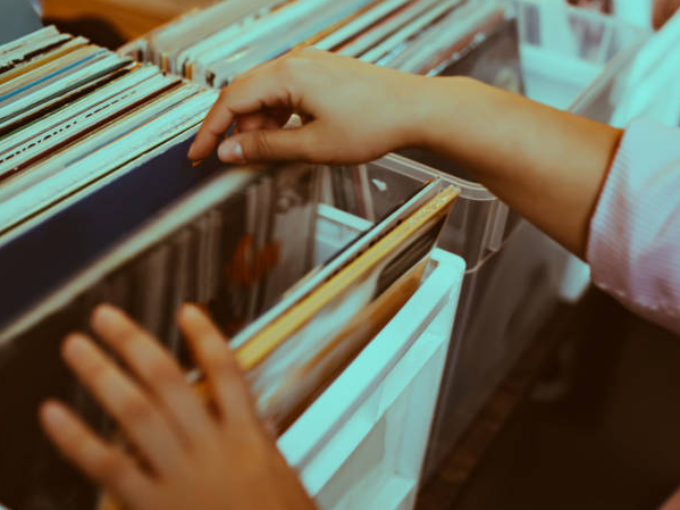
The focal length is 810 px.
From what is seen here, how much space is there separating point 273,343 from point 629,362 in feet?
4.82

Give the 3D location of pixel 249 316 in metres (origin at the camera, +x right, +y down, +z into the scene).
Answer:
(-0.07, 0.04, 0.58)

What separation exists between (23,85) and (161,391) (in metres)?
0.36

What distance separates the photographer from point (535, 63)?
1106 millimetres

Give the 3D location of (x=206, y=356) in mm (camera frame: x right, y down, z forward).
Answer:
(-71, 53, 421)

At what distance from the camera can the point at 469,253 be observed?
76 centimetres

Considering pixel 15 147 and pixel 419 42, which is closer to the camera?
pixel 15 147

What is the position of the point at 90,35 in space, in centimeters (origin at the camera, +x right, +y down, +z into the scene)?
(-34, -30, 108)

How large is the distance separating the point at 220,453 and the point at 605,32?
0.87 metres

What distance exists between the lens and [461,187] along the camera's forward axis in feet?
2.39

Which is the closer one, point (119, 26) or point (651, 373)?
point (119, 26)

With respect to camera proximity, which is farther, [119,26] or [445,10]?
[119,26]

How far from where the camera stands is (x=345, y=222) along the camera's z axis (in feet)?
2.09

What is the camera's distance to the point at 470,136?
70 centimetres

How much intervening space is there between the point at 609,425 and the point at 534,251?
756 millimetres

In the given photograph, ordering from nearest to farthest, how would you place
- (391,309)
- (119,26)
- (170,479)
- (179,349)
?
(170,479) → (179,349) → (391,309) → (119,26)

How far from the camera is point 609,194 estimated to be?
2.30 feet

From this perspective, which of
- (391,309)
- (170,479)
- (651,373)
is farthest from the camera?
(651,373)

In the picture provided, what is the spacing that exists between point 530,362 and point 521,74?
37cm

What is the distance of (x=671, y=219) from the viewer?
686 millimetres

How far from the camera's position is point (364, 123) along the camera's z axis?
2.16ft

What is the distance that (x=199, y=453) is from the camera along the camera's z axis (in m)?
0.39

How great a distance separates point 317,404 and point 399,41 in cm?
47
